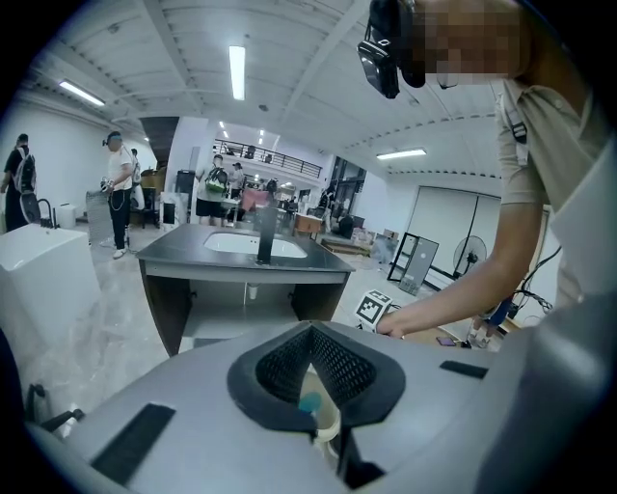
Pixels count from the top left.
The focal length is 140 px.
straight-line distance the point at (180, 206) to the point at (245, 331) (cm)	304
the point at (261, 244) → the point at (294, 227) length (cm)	337
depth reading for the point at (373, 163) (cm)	378
